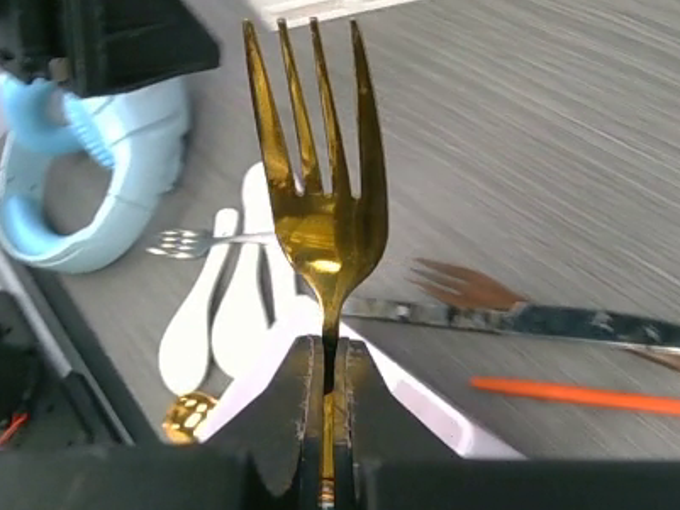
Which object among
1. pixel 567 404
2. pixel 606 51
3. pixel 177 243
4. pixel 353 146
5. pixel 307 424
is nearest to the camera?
pixel 307 424

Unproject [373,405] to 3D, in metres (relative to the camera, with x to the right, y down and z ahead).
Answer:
(0.005, 0.023, 0.101)

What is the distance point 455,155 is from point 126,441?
0.985ft

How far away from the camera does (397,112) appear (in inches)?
18.18

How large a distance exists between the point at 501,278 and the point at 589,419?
9.1 cm

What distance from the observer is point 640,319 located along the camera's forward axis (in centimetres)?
32.3

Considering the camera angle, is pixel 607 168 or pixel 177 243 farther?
pixel 177 243

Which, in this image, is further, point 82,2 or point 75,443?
point 75,443

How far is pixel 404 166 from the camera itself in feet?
1.44

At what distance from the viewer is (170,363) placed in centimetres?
45.8

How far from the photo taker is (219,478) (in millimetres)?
37

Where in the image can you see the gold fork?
(317, 190)

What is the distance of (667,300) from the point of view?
0.33 metres

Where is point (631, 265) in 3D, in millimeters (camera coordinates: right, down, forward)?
(153, 6, 346)

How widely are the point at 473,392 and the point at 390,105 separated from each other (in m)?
0.21

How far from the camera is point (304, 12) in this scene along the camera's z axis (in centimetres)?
52.7

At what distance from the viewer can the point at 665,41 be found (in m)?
0.39

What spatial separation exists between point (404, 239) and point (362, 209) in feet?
0.94
